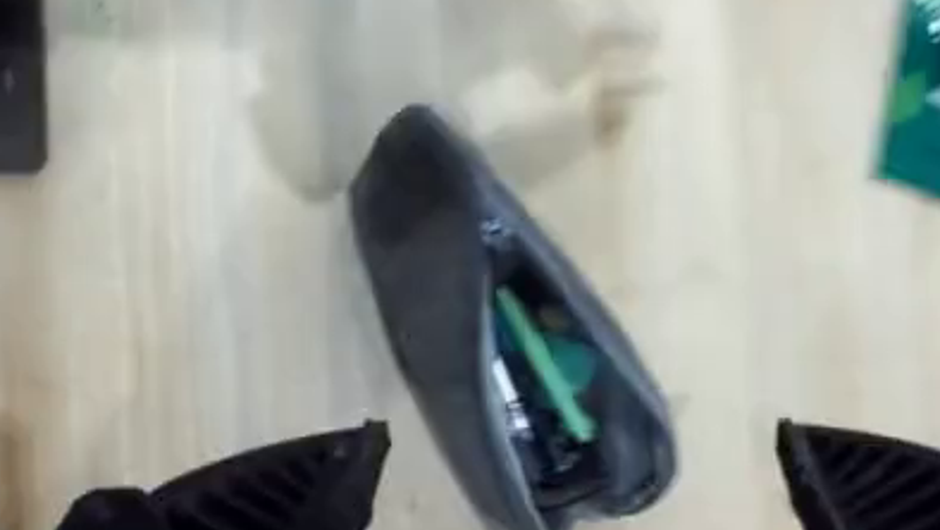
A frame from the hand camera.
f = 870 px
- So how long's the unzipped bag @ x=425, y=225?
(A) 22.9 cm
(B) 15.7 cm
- A
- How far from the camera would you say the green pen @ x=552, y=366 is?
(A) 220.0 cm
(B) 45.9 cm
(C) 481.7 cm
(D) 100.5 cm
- B
